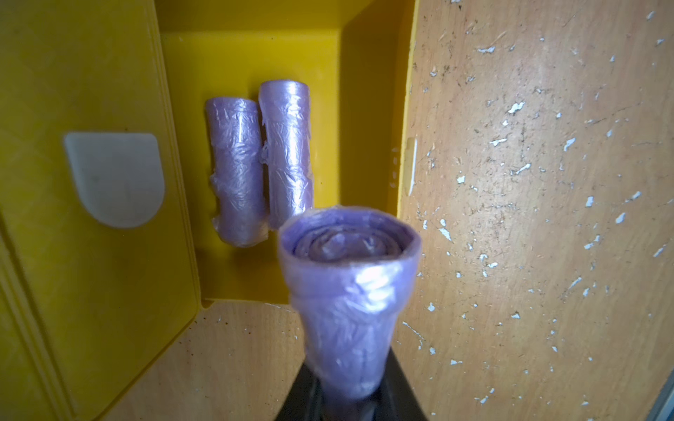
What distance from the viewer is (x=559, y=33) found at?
167 mm

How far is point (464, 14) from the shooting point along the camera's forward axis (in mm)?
169

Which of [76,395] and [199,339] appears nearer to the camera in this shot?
[76,395]

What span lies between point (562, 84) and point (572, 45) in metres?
0.024

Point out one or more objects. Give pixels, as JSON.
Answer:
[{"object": "held purple roll", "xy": [347, 291]}]

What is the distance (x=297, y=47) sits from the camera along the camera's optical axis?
0.180 metres

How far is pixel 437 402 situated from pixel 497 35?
33.1cm

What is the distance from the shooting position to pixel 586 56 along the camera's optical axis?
0.169 meters

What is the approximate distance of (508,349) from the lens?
0.238 meters

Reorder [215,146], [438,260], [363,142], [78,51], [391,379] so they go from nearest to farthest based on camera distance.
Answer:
[391,379]
[78,51]
[215,146]
[363,142]
[438,260]

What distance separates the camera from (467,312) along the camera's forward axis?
0.231 metres

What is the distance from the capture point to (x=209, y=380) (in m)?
0.282

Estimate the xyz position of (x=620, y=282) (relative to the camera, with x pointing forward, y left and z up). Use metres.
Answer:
(0.211, -0.246, -0.058)

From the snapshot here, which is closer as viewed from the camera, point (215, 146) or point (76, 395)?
point (76, 395)

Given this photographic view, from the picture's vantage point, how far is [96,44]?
0.091 m

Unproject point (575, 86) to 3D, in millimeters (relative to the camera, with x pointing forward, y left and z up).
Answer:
(175, -170, 88)

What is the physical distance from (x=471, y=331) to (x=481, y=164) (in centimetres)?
15.4

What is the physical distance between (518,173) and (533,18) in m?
0.102
